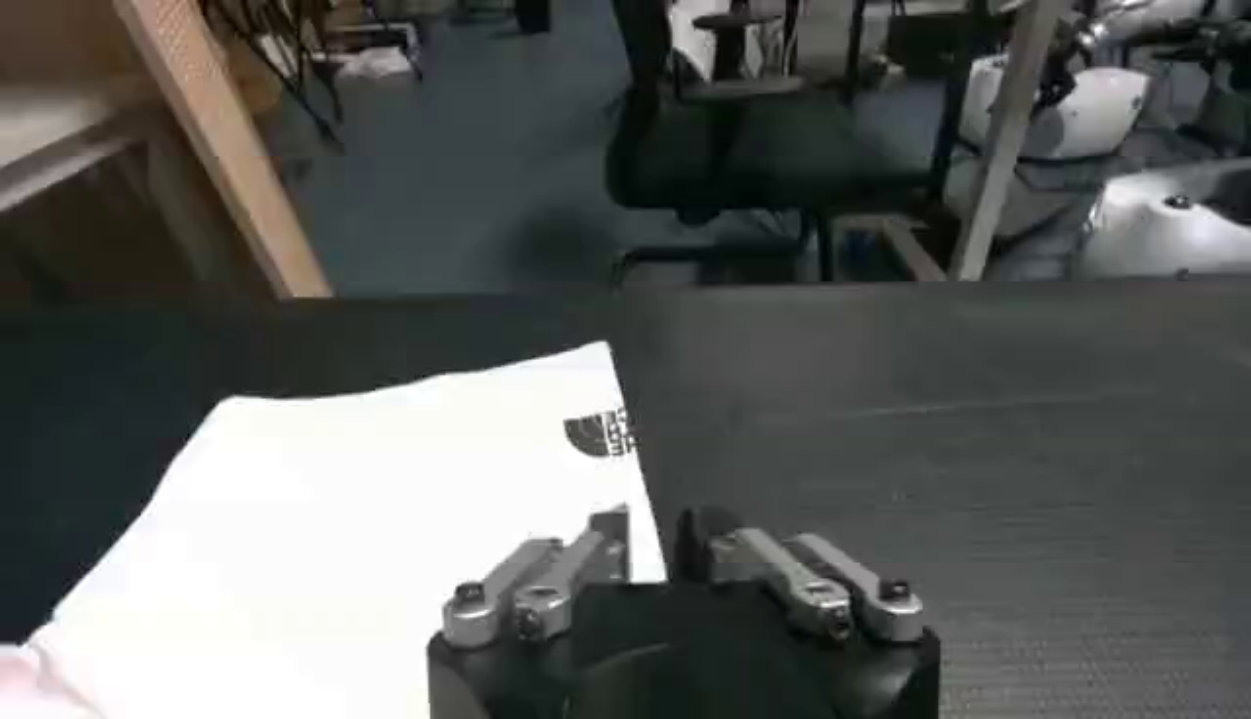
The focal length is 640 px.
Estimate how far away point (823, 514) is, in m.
0.222
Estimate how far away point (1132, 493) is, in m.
0.221
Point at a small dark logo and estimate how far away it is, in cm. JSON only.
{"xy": [601, 434], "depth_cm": 25.9}
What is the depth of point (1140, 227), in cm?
141.3
